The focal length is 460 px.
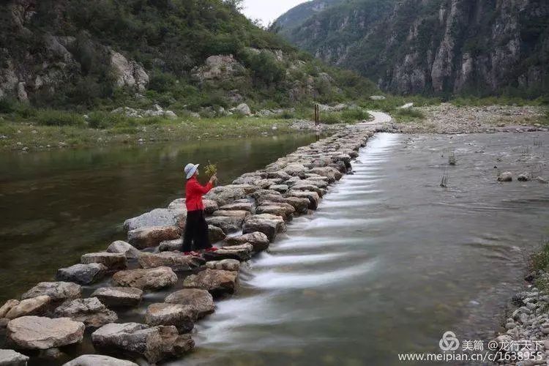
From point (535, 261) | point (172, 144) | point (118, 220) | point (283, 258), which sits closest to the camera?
point (535, 261)

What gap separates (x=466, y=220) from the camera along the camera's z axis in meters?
7.02

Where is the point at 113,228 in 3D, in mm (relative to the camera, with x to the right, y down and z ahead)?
(-2686, 749, 7734)

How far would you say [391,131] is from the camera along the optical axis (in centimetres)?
2503

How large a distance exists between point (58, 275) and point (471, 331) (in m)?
4.36

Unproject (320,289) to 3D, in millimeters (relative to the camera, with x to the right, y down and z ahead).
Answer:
(474, 1103, 4812)

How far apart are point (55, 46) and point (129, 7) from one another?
40.9 feet

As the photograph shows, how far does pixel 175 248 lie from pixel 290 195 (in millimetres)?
2777

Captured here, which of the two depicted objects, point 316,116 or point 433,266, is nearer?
point 433,266

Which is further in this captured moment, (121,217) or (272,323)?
(121,217)

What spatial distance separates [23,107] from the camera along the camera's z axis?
27.2 metres

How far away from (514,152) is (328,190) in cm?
819

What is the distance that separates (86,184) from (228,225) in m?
6.30

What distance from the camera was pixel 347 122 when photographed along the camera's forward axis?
33.1 metres

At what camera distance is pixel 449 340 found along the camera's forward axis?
3.68m

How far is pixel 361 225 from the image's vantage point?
7.07m

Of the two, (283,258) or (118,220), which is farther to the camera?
(118,220)

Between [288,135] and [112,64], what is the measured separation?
19.7 metres

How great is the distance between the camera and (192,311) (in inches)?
164

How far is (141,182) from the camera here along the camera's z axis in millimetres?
11875

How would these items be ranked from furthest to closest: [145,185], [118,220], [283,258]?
[145,185] → [118,220] → [283,258]

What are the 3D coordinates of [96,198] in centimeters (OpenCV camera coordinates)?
(-387, 34, 1009)

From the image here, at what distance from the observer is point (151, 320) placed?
408 centimetres
